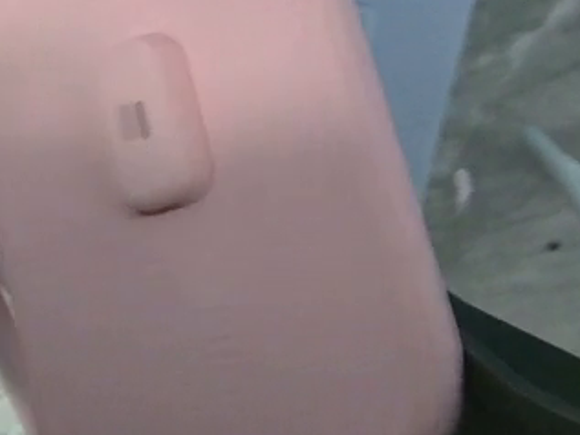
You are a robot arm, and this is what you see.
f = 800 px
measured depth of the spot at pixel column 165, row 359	9.2 centimeters
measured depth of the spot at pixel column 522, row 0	17.4 centimeters
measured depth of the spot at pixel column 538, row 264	19.1 centimeters
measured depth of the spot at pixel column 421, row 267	9.2 centimeters
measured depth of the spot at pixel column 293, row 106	9.3 centimeters
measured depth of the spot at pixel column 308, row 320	9.1 centimeters
